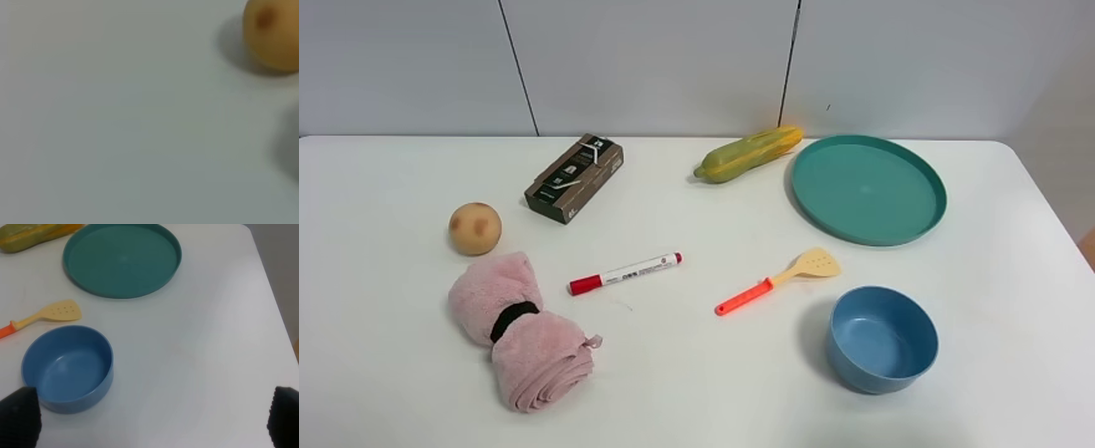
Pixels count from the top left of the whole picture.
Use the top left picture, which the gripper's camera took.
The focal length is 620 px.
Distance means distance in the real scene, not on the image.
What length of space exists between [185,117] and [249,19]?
0.088 m

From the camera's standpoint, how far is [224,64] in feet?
1.638

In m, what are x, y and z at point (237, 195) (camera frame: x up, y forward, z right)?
(-0.056, 0.409, 0.058)

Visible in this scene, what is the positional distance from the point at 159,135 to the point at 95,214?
7.9 cm

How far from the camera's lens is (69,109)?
0.492m

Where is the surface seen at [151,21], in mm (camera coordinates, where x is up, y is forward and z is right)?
(79, 549, 2)

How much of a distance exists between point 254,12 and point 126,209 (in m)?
0.175

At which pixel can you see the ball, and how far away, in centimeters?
(290,25), 44.6 centimeters

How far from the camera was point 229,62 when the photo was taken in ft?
1.639

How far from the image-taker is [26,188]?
0.444 meters

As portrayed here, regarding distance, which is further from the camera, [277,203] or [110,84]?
[110,84]

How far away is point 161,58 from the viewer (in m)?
0.516

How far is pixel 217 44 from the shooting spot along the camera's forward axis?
0.517 m

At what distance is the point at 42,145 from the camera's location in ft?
1.544

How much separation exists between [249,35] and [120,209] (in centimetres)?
16.5

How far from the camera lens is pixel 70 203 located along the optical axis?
1.405ft
